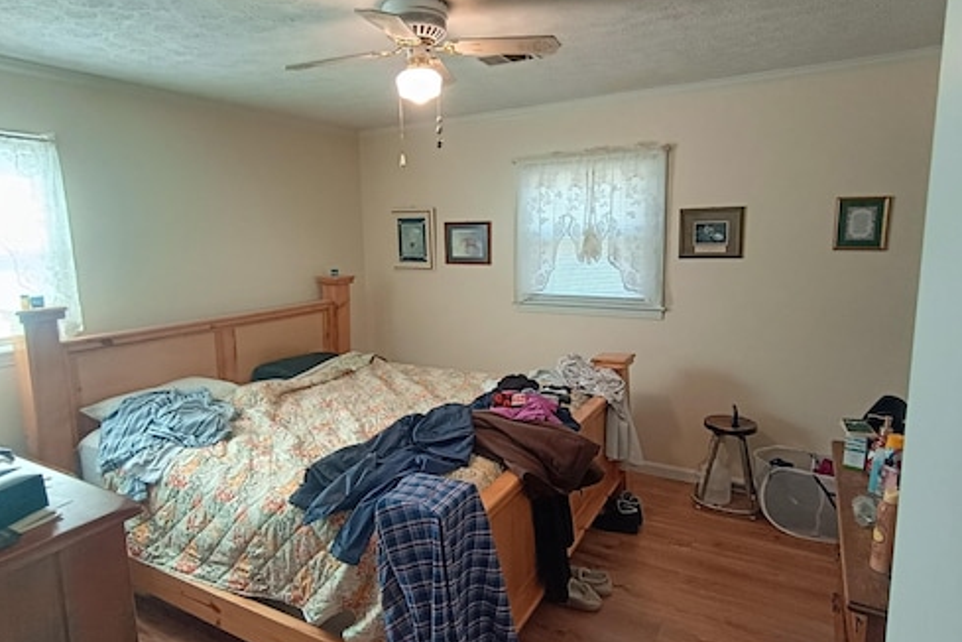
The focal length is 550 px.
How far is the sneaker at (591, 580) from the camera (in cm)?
253.9
